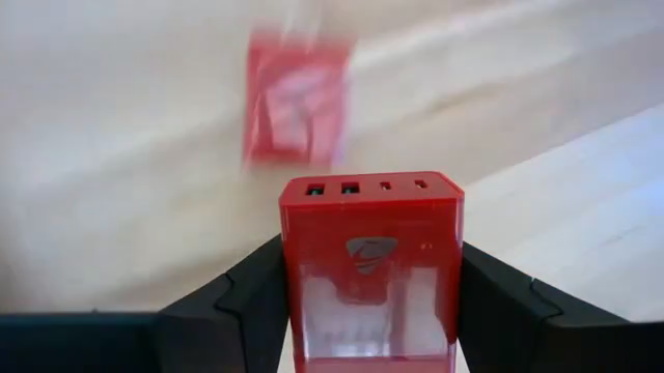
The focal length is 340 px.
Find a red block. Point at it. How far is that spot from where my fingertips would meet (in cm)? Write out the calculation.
Where the fingertips would meet: at (366, 248), depth ≈ 11.0 cm
Red block: at (371, 271), depth ≈ 8.2 cm
Forward = object depth - fingertip depth = 8.2 - 11.0 = -2.8 cm
Right of the fingertips ≈ -0.1 cm
Down from the fingertips ≈ 0.1 cm
Straight-line distance = sqrt(forward^2 + right^2 + down^2) = sqrt((-2.8)^2 + (-0.1)^2 + 0.1^2) = 2.8 cm
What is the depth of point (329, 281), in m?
0.083
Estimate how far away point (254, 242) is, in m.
0.178
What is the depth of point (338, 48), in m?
0.182
